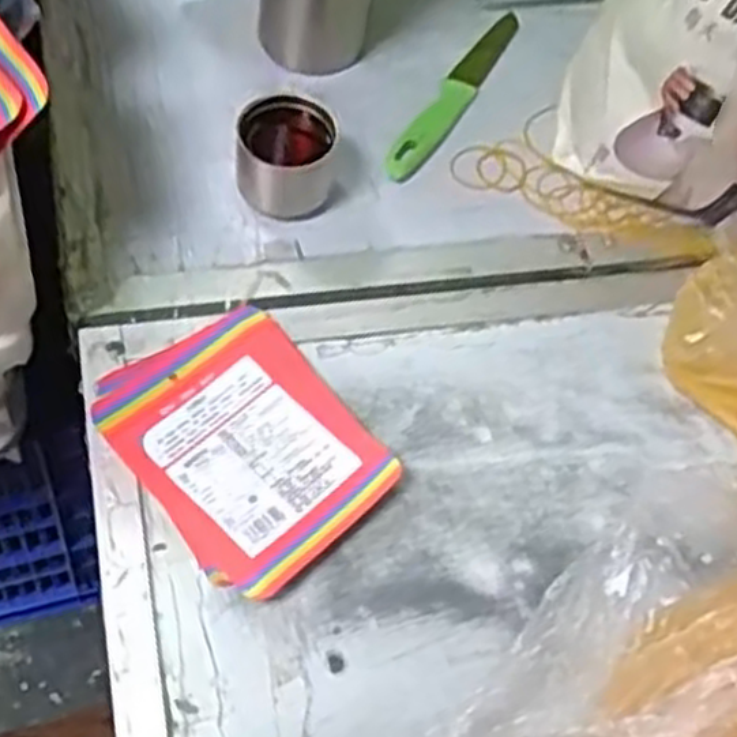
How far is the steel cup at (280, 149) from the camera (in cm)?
64.5
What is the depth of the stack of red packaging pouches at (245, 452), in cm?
57.7
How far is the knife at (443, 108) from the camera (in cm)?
71.1
